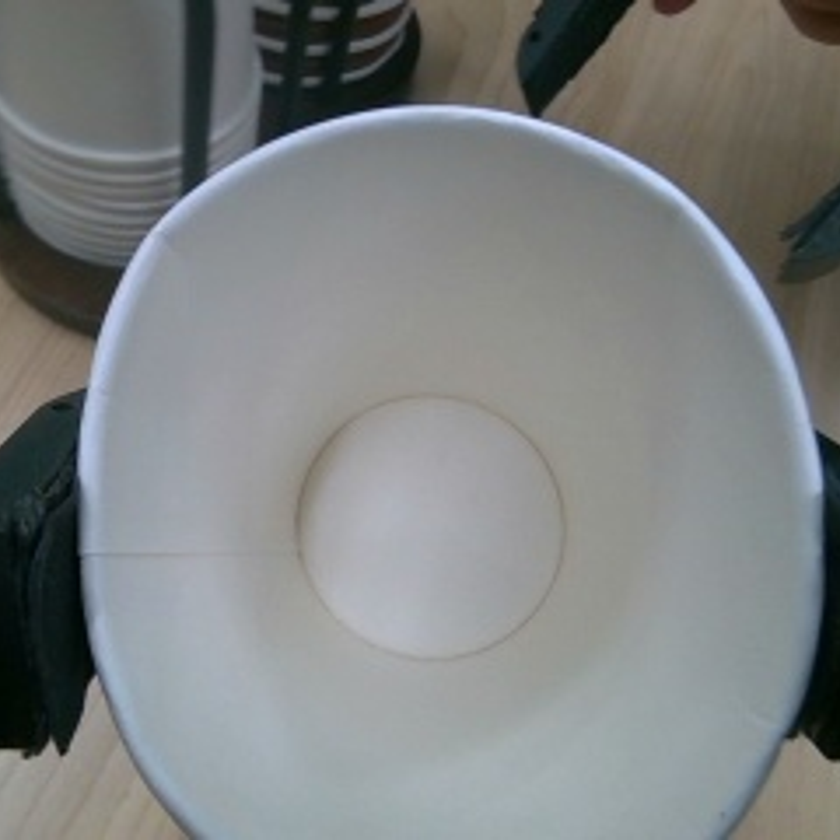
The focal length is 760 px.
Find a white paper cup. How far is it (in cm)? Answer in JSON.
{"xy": [435, 526], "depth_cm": 11.7}
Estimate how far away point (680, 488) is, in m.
0.085
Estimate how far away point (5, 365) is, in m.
0.223
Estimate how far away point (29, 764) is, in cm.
17.9
